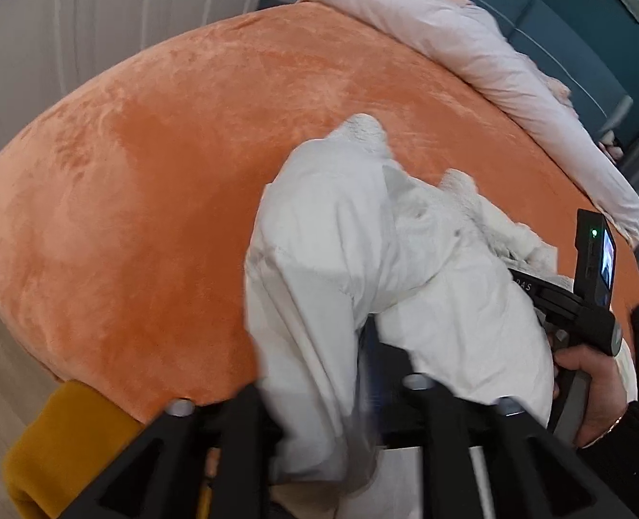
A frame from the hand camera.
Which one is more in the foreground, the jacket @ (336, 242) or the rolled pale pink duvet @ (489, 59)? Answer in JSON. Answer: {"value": "jacket"}
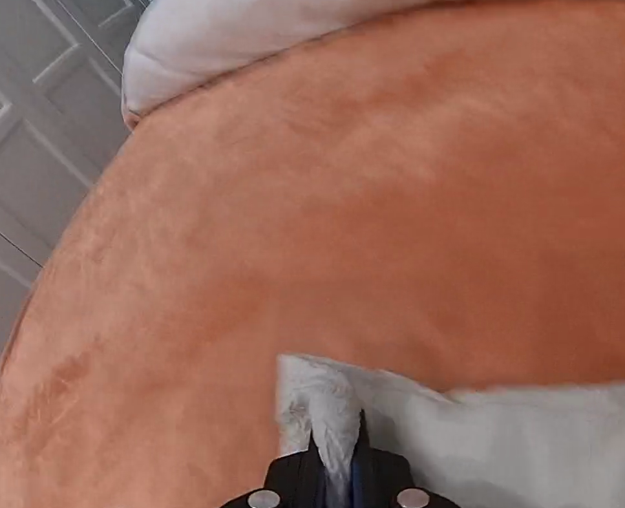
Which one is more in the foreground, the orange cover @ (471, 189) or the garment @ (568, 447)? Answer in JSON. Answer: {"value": "garment"}
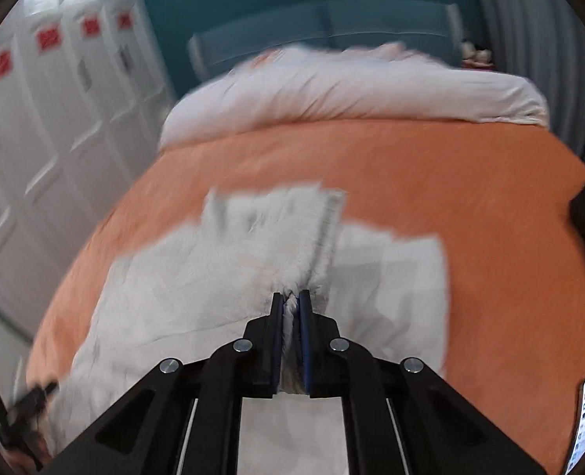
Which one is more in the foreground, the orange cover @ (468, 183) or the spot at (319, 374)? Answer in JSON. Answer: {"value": "spot at (319, 374)"}
